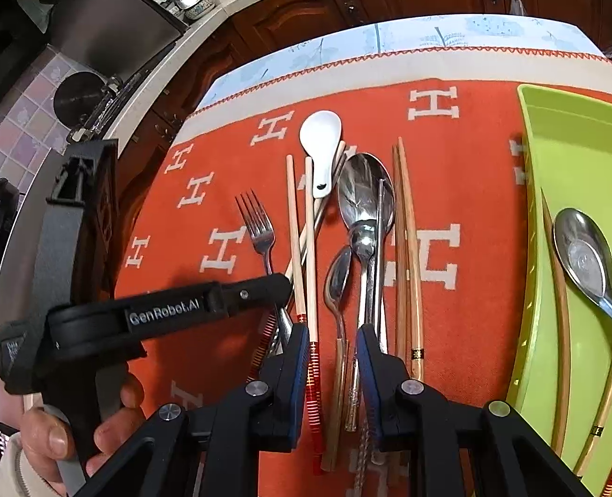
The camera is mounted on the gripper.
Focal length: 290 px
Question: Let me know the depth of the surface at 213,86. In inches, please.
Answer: 19.2 in.

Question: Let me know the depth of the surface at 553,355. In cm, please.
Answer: 10.6 cm.

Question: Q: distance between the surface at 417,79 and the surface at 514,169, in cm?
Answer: 14.3 cm.

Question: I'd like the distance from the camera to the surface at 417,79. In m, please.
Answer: 0.239 m.

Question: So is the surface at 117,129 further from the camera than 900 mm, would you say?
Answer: No.

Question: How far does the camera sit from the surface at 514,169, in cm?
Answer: 16.2 cm.

